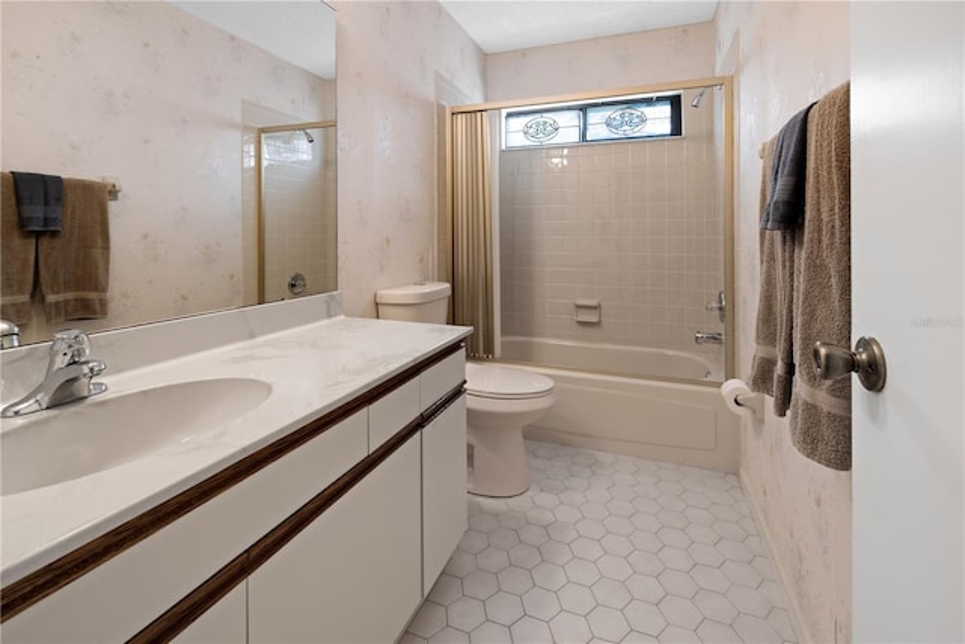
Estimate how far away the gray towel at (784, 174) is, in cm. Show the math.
Opposite edges: (797, 112), (780, 231)
True size ≈ 24.0 cm
Size in the image = √((797 - 780)² + (231 - 112)²) = 120 px
Focal length ≈ 510 px
Depth = focal length × true size / size in the image = 510 × 24.0 / 120 = 102.0 cm
